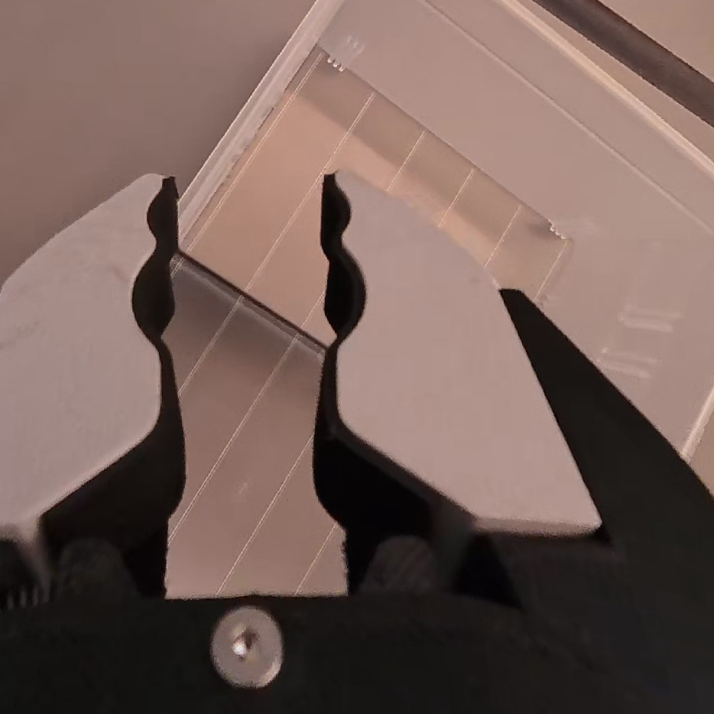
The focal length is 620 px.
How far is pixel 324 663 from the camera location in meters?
0.056

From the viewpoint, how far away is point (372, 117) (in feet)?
1.009

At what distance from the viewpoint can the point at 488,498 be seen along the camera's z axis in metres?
0.074

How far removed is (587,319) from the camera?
13.21 inches

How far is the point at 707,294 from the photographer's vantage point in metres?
0.292

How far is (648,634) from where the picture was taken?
0.067m

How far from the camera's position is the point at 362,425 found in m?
0.078

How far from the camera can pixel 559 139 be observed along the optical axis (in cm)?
27.9

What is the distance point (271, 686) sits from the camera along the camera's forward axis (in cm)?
5.5
